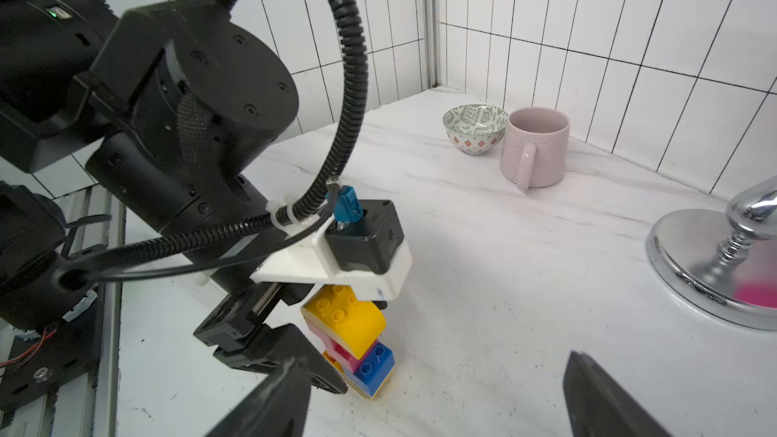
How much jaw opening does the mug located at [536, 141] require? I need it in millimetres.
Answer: 91 millimetres
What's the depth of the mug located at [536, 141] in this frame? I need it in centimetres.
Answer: 44 centimetres
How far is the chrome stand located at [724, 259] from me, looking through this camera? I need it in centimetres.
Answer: 34 centimetres
